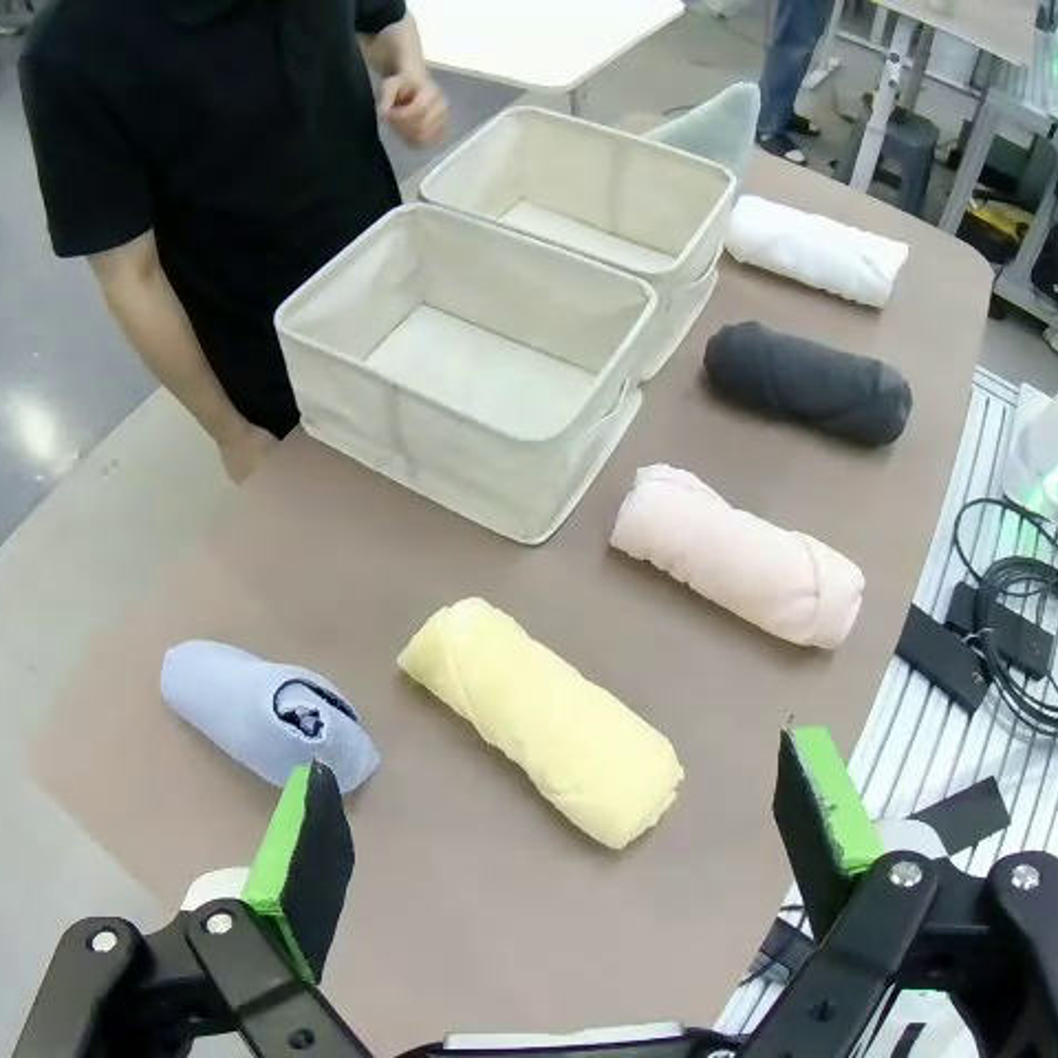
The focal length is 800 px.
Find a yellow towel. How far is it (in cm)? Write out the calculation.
Location: (598, 761)
Opposite edges: (435, 615), (660, 817)
Size in pixels = √((660 − 435)² + (817 − 615)²) = 302 px
Physical size ≈ 21.8 cm
Depth = focal length × physical size / size in pixels = 800 × 21.8 / 302 = 57.7 cm
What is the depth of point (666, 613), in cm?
66.1
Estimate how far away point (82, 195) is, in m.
0.65
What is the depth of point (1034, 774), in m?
0.70
